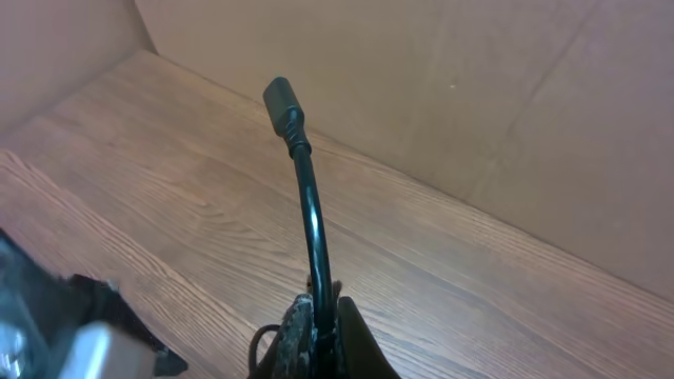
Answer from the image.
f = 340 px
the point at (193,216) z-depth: 23.9 inches
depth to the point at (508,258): 22.5 inches
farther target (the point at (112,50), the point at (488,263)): the point at (112,50)
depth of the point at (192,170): 26.2 inches
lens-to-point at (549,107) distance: 16.9 inches
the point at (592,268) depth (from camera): 22.2 inches
